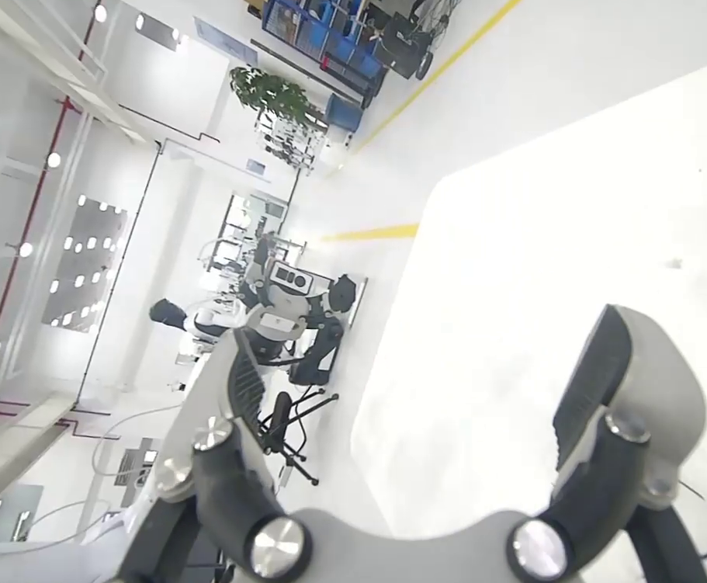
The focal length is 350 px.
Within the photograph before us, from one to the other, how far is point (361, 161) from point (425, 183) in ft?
7.725

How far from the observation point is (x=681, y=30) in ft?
3.312

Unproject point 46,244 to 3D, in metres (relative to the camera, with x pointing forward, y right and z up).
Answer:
(6.242, -4.526, 0.680)

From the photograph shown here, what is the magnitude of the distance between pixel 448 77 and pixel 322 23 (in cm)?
252.4

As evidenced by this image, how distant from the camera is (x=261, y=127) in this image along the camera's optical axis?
6536 mm

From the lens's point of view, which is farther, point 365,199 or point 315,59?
point 315,59

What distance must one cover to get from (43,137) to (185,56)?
7.833 feet

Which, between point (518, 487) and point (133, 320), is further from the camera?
point (133, 320)

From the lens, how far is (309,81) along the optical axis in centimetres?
534.9

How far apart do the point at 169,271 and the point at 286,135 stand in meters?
3.107

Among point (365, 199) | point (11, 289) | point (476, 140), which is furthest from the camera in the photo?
point (11, 289)

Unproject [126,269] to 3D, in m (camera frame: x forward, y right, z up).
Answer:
(6.564, -3.652, 0.336)

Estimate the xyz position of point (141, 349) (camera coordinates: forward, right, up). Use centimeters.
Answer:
(677.9, -357.0, -104.3)

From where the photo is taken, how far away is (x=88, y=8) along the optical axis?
18.674 feet

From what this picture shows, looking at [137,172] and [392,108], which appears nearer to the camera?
[392,108]

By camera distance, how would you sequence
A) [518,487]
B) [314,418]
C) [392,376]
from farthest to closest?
1. [314,418]
2. [392,376]
3. [518,487]

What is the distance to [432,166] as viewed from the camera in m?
2.605

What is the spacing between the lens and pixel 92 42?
5884 mm

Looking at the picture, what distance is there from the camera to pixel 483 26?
8.291ft

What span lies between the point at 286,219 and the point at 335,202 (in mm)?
1809

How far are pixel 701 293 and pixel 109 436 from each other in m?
8.199

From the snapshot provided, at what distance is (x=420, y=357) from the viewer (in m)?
0.564

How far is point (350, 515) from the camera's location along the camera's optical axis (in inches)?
85.43
